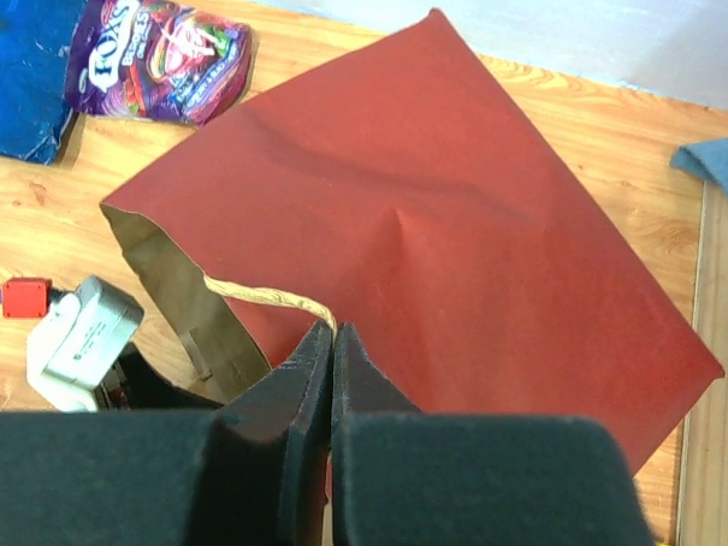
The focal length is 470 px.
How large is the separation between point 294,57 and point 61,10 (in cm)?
21.1

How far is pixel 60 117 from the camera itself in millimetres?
401

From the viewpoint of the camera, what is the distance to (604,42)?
41.7cm

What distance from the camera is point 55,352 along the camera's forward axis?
7.69 inches

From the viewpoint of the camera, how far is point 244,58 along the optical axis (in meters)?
0.42

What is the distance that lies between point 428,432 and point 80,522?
2.3 centimetres

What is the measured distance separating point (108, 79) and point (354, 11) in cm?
23.5

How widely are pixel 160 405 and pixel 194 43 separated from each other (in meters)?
0.32

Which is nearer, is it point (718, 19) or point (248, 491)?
point (248, 491)

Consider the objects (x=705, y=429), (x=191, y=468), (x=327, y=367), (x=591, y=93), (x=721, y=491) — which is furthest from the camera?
(x=591, y=93)

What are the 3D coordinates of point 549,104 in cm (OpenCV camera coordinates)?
(17.9, -16.3, 45.3)

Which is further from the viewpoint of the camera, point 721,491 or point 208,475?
point 721,491

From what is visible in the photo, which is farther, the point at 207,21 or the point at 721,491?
the point at 207,21

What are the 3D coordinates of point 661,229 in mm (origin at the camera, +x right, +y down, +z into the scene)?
(273, -40, 431)

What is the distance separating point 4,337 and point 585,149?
0.54m

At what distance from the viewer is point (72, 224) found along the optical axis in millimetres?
402

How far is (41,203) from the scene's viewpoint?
0.41m

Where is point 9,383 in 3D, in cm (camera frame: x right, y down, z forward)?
(-28.9, 9.0, 37.2)

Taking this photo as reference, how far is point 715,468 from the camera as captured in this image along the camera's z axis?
1.154 ft

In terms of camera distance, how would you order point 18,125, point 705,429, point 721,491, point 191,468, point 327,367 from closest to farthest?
point 191,468, point 327,367, point 721,491, point 705,429, point 18,125

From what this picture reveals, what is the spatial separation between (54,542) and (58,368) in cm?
20.5

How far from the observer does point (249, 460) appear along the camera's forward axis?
4.3cm

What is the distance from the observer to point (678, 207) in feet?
1.43
